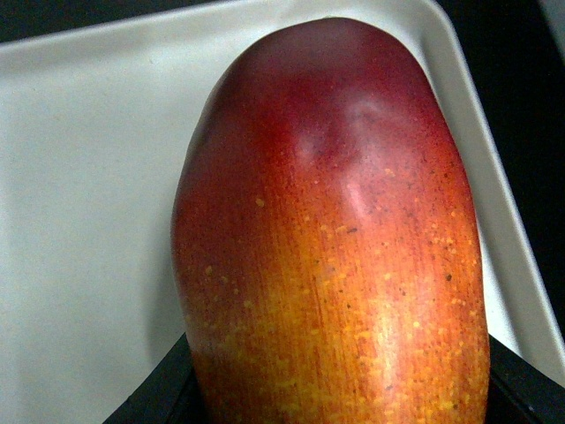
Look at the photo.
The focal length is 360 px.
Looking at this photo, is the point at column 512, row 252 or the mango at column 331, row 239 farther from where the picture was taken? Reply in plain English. My answer is the point at column 512, row 252.
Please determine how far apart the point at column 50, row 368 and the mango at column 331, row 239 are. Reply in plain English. ~12.3 centimeters
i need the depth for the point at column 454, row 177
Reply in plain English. Around 6.5 centimeters.
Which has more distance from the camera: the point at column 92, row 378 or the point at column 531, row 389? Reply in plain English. The point at column 92, row 378.
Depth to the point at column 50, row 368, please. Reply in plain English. Around 12.3 centimeters.
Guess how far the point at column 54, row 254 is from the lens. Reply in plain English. Close to 13.1 centimeters.
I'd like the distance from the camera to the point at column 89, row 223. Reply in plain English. It's about 13.3 centimeters away.
